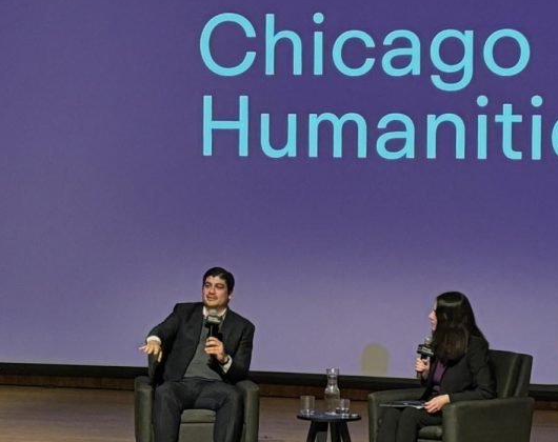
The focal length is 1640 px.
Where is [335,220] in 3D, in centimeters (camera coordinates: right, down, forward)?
(33, 0, 975)

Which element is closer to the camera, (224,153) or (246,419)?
(246,419)

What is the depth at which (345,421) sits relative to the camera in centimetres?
764

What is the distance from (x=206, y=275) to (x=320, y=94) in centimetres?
231

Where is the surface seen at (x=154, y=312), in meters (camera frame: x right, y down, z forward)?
(-0.76, 0.55, 10.12)

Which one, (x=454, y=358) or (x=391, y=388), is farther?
(x=391, y=388)

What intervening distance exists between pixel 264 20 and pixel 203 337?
264 centimetres

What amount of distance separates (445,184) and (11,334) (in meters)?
2.94

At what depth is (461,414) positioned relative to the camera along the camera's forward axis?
7176mm

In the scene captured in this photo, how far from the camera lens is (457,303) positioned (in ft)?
24.6

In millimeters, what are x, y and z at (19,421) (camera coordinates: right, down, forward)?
(-1443, 1115, 9340)

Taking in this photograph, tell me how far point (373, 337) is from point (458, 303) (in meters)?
2.27

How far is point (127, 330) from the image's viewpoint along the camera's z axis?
10194 millimetres

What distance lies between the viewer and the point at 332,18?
9.66 m

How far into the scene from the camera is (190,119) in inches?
393

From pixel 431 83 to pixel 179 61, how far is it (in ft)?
5.14

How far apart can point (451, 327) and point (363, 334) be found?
2.29m

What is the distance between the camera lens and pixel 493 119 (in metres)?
9.39

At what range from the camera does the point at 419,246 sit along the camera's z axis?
961 centimetres

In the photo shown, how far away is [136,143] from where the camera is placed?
10091 millimetres

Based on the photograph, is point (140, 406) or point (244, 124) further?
point (244, 124)
